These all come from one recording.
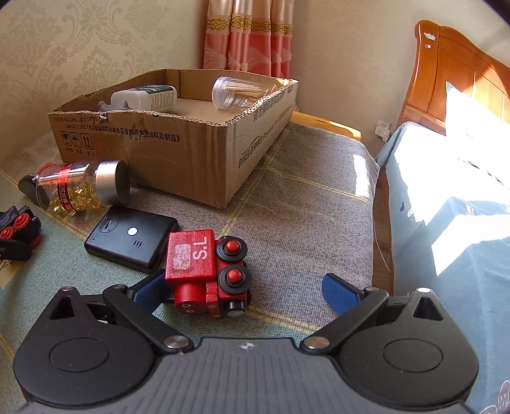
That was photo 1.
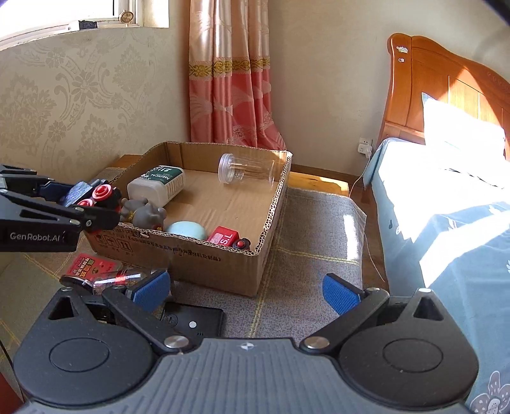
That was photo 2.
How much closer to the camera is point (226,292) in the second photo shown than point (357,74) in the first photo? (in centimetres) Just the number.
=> 76.6
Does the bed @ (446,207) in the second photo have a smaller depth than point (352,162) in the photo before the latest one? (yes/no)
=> No
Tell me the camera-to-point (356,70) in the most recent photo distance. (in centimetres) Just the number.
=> 103.9
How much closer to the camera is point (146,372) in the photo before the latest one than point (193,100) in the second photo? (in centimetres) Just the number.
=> 79.0
